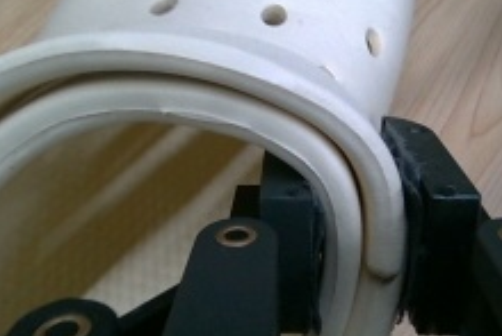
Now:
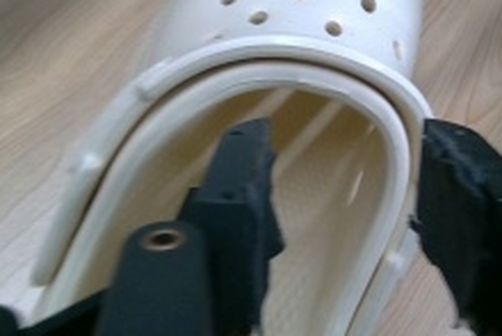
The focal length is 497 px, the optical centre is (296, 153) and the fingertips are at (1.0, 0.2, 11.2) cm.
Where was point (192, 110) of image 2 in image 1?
[0, 166]
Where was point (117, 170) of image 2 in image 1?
out of view
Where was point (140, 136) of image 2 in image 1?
out of view
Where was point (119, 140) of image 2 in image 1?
out of view
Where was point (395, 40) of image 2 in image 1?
[370, 27]
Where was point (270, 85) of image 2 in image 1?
[119, 120]
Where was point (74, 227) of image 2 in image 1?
out of view
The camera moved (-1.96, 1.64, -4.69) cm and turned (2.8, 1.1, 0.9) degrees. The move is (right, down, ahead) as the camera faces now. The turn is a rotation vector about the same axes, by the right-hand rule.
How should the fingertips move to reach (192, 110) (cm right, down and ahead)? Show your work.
In image 1: (0, 166)
Lens distortion: small
Without the rotation = (0, 166) rotated by (-2.8, -1.1, -0.9) degrees = (-13, 195)
Disparity in x = -13 − 192 = -205 px
Pixels from centre = -13 − 296 = -309 px
Depth = (focal length × move right − pixels from centre × move ahead) / disparity = (497 × (-1.96) − (-309) × (-4.69)) / (-205) = (-974.12 − 1449.21) / (-205) = -2423.33 / (-205) = 11.8 cm
Right of the camera = (x − centre x) × depth / focal length = (192 − 296) × 11.8 / 497 = -2.5 cm
Down from the camera = (y − centre y) × depth / focal length = (110 − 153) × 11.8 / 497 = -1.0 cm
From the fingertips = (right, down, depth) − fingertips = (-2.5, -1.0, 11.8) − (1.0, 0.2, 11.2) = (-3.5, -1.2, 0.6) cm
If I closed now, would that point be between the fingertips? maybe
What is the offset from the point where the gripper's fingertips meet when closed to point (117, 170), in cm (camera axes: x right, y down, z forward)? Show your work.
In image 1: out of view, so can't triangulate
Depth by eye ≈ 12.1 cm
Right of the camera = (x − centre x) × depth / focal length = (117 − 296) × 12.1 / 497 = -4.4 cm
Down from the camera = (y − centre y) × depth / focal length = (170 − 153) × 12.1 / 497 = 0.4 cm
From the fingertips = (right, down, depth) − fingertips = (-4.4, 0.4, 12.1) − (1.0, 0.2, 11.2) = (-5.4, 0.2, 0.9) cm
If I closed now, would that point be between the fingertips? no
